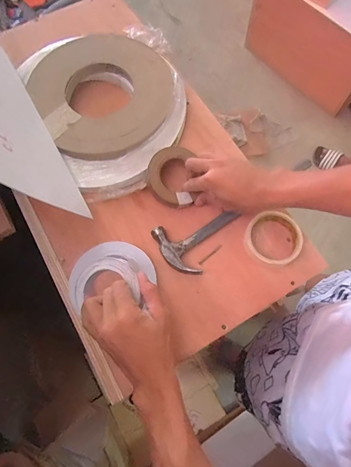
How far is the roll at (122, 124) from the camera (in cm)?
57.3
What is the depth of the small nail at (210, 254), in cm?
51.3
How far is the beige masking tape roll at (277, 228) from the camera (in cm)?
50.9
